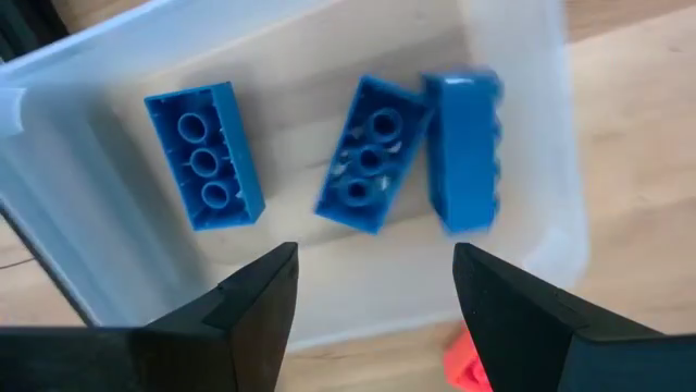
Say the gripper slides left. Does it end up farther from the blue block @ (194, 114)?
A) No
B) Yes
A
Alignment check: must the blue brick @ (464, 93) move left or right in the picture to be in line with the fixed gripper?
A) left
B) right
A
